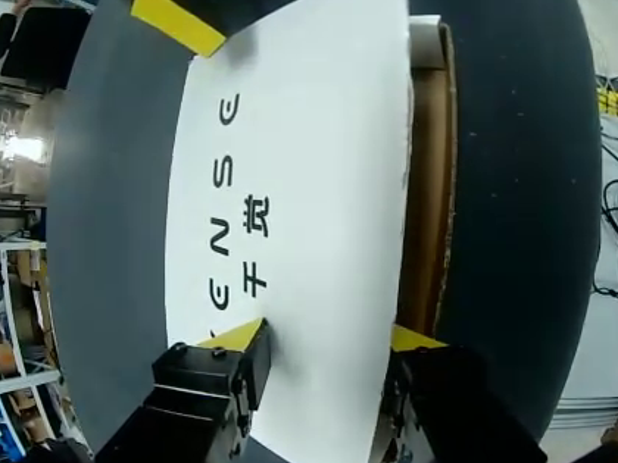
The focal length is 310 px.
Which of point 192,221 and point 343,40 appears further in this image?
point 192,221

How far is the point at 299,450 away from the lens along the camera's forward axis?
114 mm

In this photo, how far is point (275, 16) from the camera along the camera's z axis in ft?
0.371

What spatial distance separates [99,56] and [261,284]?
1.504 ft

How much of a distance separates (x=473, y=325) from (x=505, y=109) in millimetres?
106

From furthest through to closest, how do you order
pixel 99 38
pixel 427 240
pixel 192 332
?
1. pixel 99 38
2. pixel 192 332
3. pixel 427 240

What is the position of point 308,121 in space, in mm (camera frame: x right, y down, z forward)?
(0, -39, 104)

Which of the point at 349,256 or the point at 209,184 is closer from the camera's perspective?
the point at 349,256

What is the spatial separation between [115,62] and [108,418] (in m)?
0.513

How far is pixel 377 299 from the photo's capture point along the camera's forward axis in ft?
0.293

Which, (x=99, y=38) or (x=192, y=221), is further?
(x=99, y=38)

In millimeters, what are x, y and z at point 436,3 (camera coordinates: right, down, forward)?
(72, -129, 130)

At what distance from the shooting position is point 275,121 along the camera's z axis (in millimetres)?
114

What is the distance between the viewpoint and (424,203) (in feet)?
0.438

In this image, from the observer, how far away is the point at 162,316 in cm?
23.9

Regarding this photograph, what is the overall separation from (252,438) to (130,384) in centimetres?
18.4

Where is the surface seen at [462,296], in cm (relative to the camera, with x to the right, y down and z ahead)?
(7.3, 3.2, 13.3)

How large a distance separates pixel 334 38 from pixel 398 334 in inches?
4.18

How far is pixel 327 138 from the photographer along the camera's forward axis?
99 millimetres

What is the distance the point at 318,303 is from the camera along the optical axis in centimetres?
10.3

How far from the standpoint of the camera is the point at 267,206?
117 millimetres

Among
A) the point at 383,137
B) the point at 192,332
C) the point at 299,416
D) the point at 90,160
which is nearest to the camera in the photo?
the point at 383,137

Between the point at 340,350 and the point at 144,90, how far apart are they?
29.4 cm
